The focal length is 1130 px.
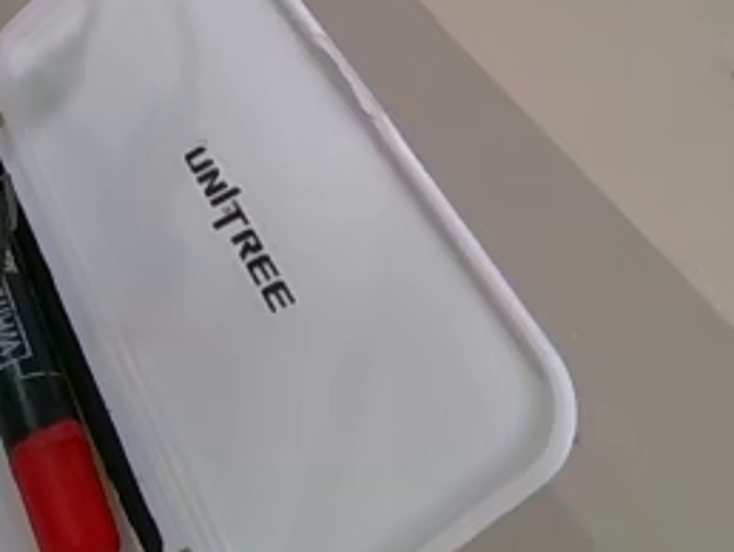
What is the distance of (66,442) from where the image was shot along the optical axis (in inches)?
9.91

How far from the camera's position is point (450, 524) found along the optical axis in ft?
0.743

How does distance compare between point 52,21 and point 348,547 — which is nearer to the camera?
point 348,547

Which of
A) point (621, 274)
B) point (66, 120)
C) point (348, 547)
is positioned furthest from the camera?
point (621, 274)

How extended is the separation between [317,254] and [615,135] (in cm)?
22.4

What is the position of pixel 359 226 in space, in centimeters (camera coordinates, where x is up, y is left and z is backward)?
(1.2, 0.2, -25.5)

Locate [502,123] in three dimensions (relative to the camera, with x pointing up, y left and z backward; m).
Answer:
(0.059, -0.052, -0.428)

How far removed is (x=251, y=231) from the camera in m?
0.268

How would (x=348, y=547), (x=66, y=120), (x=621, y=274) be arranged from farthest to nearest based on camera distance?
1. (x=621, y=274)
2. (x=66, y=120)
3. (x=348, y=547)

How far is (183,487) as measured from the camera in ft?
0.844

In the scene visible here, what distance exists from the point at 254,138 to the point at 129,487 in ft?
0.288

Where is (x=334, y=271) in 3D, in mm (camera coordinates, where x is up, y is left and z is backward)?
(2, 7, -255)

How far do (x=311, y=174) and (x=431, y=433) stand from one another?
68 mm

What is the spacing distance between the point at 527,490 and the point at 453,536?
0.058ft

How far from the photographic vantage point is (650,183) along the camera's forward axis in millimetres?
432

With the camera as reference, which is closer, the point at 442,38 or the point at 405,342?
the point at 405,342

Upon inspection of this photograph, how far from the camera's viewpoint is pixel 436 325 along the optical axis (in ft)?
0.791

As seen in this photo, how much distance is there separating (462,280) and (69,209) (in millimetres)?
114

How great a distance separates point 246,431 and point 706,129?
0.290 metres

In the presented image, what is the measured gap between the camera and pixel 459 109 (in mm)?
425

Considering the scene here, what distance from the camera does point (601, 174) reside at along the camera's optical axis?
0.424 meters

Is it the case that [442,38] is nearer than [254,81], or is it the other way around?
[254,81]

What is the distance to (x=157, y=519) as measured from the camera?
0.256 meters
